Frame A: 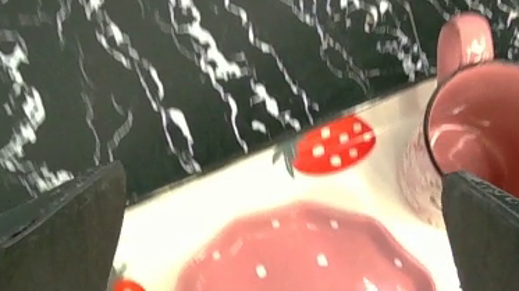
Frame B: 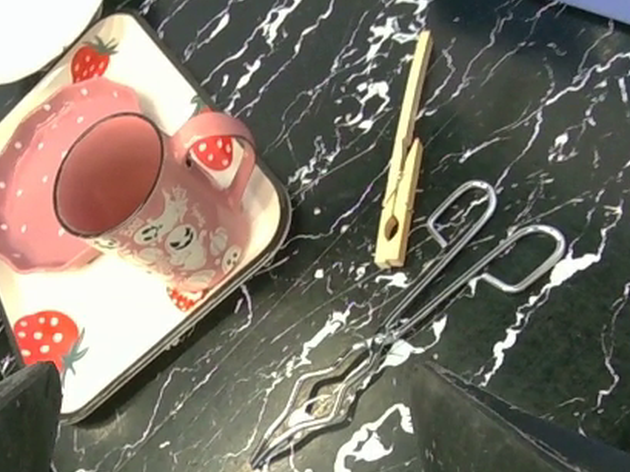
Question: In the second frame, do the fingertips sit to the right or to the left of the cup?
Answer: Right

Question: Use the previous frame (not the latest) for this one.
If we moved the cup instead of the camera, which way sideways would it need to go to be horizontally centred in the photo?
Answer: Left

